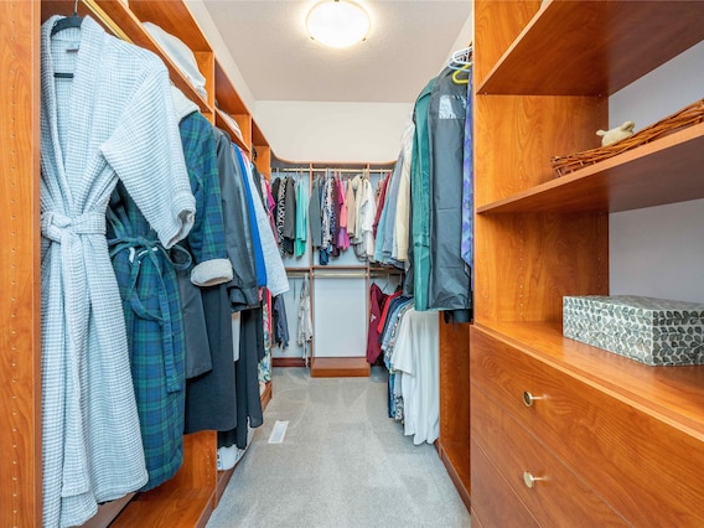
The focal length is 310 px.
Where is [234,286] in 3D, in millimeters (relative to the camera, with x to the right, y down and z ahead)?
(-411, 81, 1091)

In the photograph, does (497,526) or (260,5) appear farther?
(260,5)

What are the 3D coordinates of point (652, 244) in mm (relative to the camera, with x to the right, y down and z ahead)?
(814, -52, 854)

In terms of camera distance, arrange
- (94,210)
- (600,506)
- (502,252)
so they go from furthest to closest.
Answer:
(502,252) → (94,210) → (600,506)

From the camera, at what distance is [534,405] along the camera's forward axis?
646 millimetres

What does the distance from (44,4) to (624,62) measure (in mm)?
1507

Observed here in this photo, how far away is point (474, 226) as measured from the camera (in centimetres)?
101

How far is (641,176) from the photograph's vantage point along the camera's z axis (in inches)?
23.1

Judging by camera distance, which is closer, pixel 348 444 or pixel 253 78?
pixel 348 444

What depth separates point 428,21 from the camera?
6.63 feet

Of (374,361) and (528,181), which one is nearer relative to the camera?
(528,181)

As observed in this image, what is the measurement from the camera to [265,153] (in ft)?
8.24

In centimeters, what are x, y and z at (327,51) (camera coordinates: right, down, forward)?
(-18, -156, 230)

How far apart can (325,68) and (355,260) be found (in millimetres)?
1631

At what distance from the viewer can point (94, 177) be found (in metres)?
0.72

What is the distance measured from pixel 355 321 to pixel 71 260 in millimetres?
2527

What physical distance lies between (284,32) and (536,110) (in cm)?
186

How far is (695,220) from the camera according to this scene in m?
0.74

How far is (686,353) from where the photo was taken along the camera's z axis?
1.93 ft

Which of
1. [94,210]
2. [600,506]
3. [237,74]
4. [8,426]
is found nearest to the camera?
[600,506]

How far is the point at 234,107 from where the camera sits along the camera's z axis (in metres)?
1.87

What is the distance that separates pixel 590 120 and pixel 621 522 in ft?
3.51

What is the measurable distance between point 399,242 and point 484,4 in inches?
36.2
